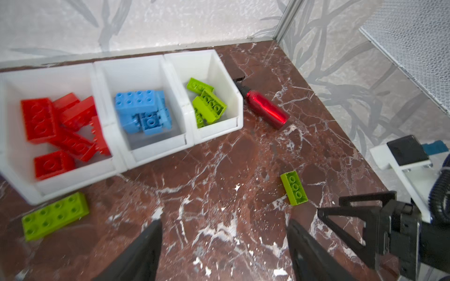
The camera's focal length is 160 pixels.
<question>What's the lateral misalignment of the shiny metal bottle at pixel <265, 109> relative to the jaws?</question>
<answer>right: 10.9cm</answer>
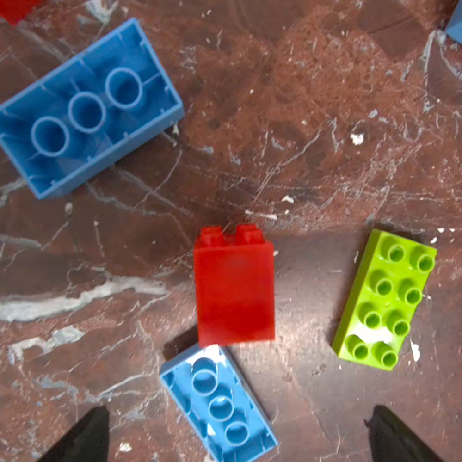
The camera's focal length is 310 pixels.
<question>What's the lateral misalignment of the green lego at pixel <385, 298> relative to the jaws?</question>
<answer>right: 7.5cm</answer>
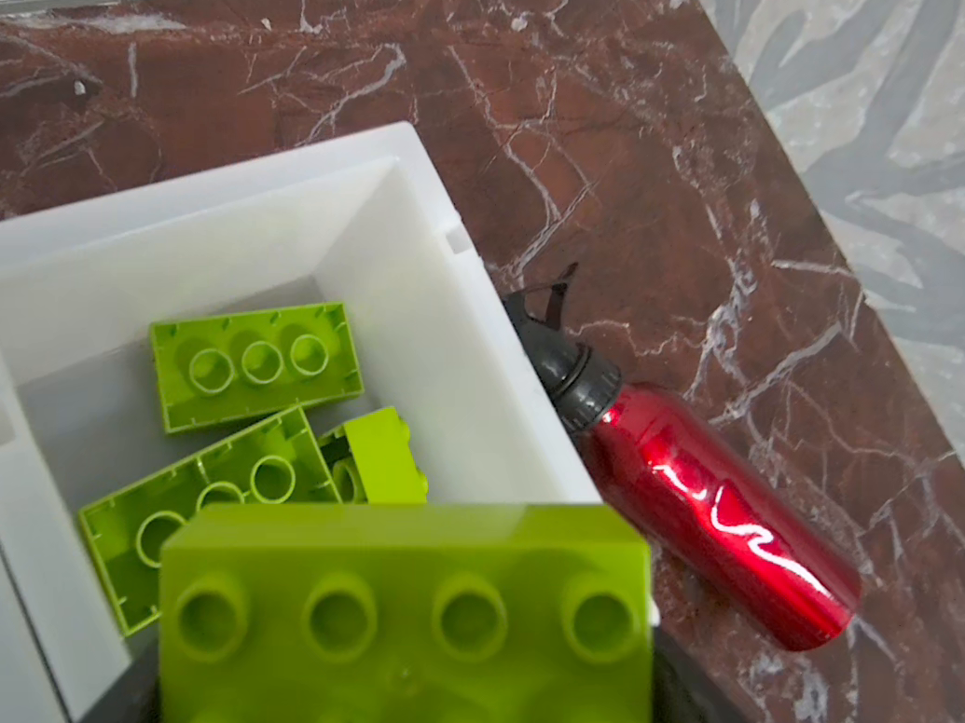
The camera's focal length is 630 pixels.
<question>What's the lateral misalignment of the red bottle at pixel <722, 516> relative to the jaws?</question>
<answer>right: 11.7cm</answer>
